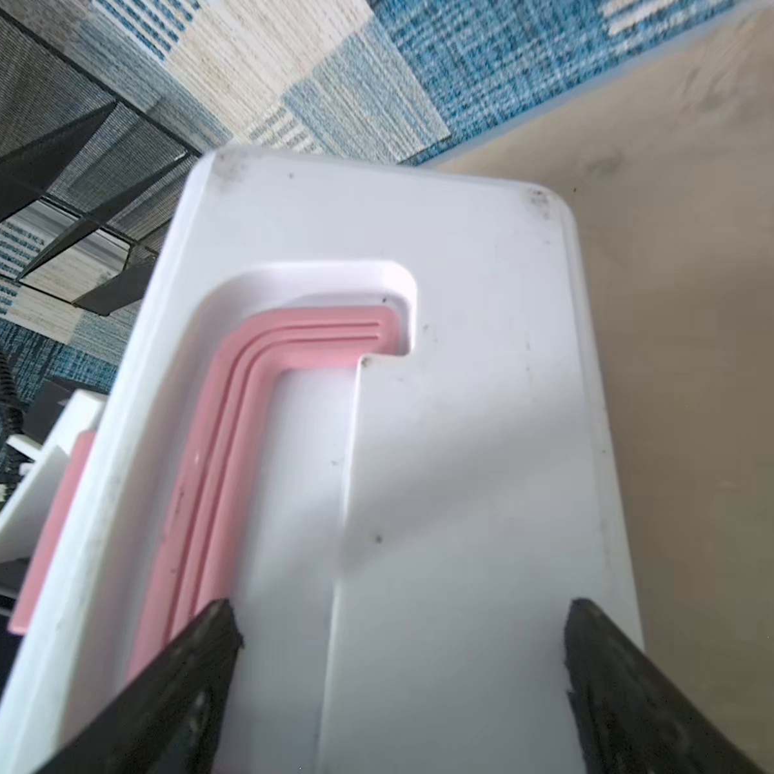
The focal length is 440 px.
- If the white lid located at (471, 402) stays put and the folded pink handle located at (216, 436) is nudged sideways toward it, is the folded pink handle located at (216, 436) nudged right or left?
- Right.
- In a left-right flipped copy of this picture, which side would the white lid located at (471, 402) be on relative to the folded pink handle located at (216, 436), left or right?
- Left.
